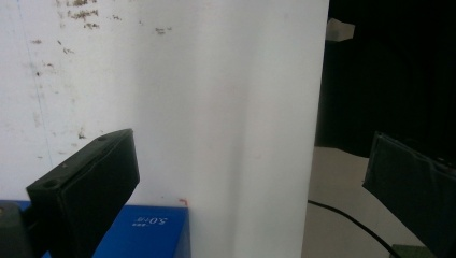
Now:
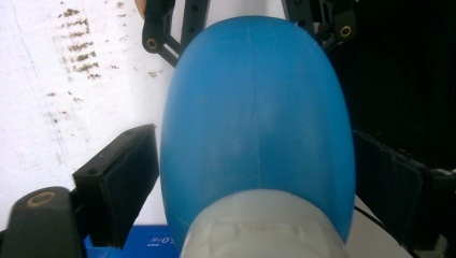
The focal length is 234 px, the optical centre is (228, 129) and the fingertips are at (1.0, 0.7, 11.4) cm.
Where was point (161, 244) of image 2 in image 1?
[149, 224]
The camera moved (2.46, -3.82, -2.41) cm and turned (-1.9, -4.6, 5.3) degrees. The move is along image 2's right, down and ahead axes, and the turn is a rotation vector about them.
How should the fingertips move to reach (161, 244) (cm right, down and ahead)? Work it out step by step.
Match in image 1: (149, 224)
Lens distortion: small
With the camera's turn undone = (149, 224) rotated by (1.9, 4.6, -5.3) degrees = (179, 219)
Disparity in y = 219 - 244 = -25 px
Pixels from centre = 219 - 129 = 90 px
Depth = (focal length * move down - pixels from centre * move ahead) / disparity = (234 * (-3.82) - 90 * (-2.41)) / (-25) = (-893.88 - (-216.9)) / (-25) = -676.98 / (-25) = 27.1 cm
Right of the camera = (x - centre x) * depth / focal length = (161 - 228) * 27.1 / 234 = -7.8 cm
Down from the camera = (y - centre y) * depth / focal length = (244 - 129) * 27.1 / 234 = 13.3 cm
From the fingertips = (right, down, depth) - fingertips = (-7.8, 13.3, 27.1) - (1.0, 0.7, 11.4) = (-8.8, 12.6, 15.7) cm
Between the fingers? no
